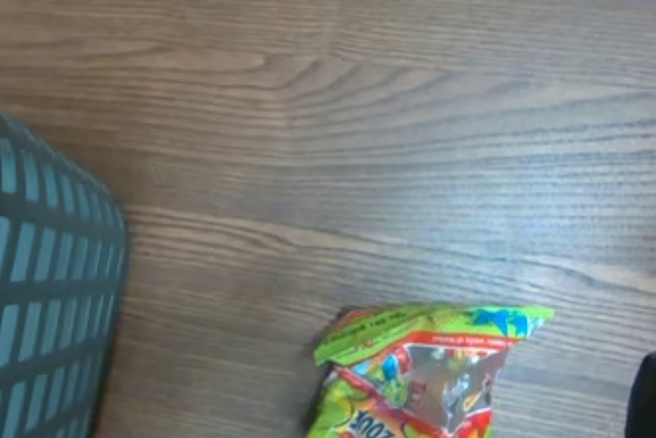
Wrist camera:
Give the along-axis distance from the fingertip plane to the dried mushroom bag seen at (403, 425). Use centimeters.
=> 20.6 centimeters from the fingertips.
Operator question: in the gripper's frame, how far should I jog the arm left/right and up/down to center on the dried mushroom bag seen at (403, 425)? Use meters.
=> Go 0.074 meters right and 0.239 meters down.
